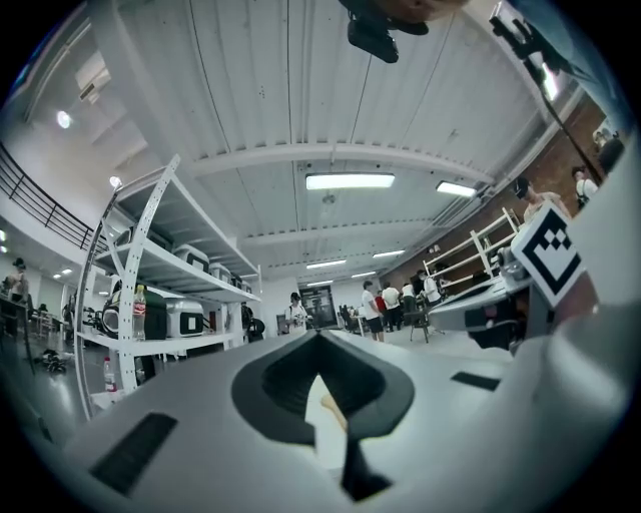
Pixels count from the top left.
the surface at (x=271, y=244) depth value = 3550 mm
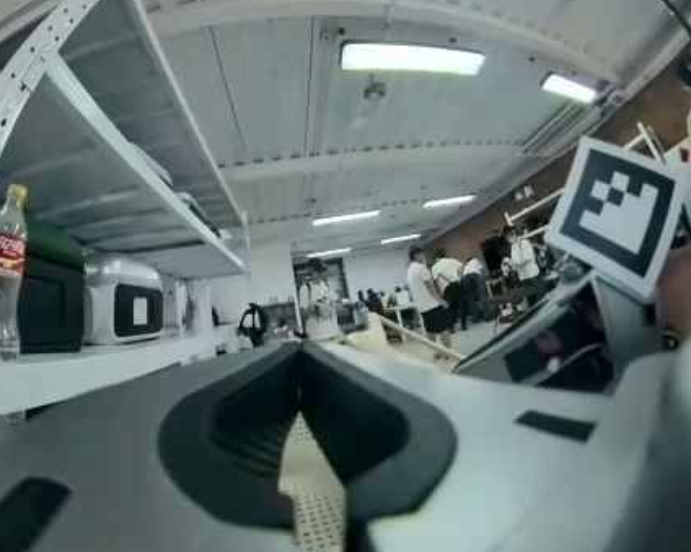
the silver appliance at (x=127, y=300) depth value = 519 mm
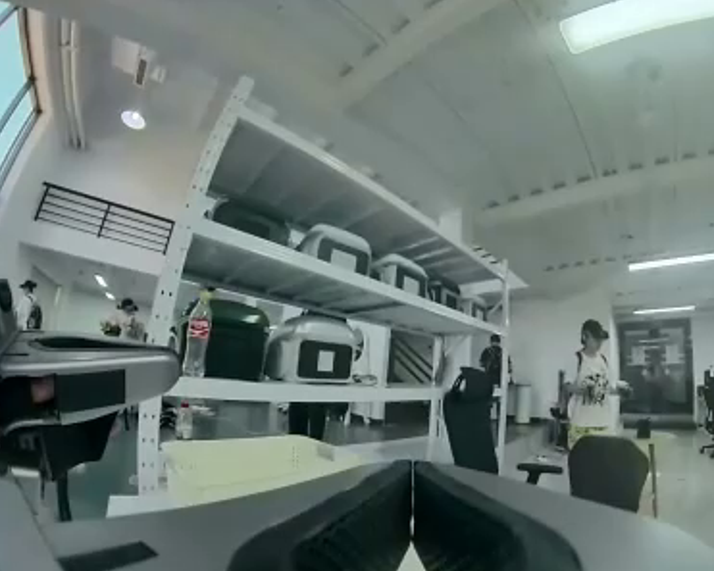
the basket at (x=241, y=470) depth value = 594 mm
